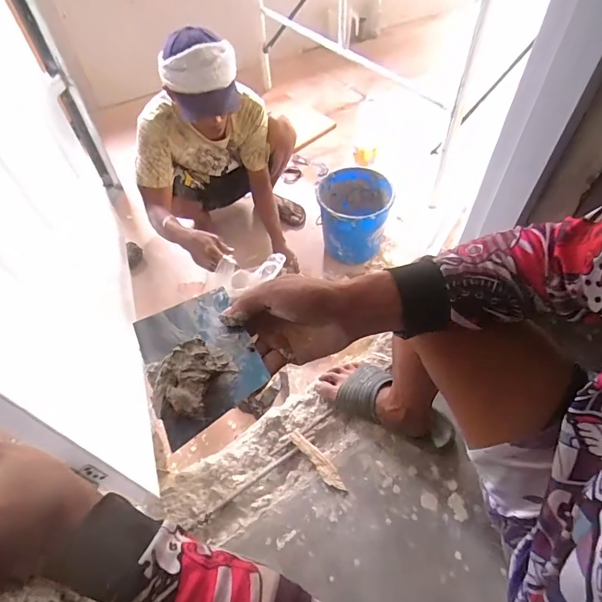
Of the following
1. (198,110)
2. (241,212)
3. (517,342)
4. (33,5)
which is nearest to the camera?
(517,342)

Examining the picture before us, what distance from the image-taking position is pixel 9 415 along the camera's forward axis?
0.420 m

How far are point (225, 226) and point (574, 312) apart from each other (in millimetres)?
1425

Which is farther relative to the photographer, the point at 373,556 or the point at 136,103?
the point at 136,103

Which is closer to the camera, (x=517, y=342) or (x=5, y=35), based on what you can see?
(x=517, y=342)

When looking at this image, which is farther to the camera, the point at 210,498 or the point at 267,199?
the point at 267,199

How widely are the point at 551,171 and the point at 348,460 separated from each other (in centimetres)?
62.8

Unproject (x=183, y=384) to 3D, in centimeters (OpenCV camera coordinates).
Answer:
(-9.5, 6.7, 33.1)

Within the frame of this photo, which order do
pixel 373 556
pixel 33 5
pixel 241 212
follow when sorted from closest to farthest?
pixel 373 556
pixel 33 5
pixel 241 212

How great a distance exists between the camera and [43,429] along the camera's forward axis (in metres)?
0.467

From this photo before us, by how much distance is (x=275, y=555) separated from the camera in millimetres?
724

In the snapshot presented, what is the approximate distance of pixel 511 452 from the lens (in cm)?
46.1

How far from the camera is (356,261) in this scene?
146.1 centimetres

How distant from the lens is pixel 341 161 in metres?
1.895

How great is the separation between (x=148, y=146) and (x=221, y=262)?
41.8 cm

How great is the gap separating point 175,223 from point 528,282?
0.904 meters

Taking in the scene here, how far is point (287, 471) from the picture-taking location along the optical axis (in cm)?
82.4

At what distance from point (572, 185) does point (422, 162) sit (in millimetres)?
969

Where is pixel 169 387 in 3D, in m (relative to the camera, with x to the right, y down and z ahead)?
(-0.107, 0.070, 0.335)

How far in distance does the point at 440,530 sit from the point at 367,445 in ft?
0.630

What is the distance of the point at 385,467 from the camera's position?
0.808m

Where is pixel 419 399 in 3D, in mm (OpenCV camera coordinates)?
(217, 180, 753)

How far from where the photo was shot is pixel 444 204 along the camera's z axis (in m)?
1.675
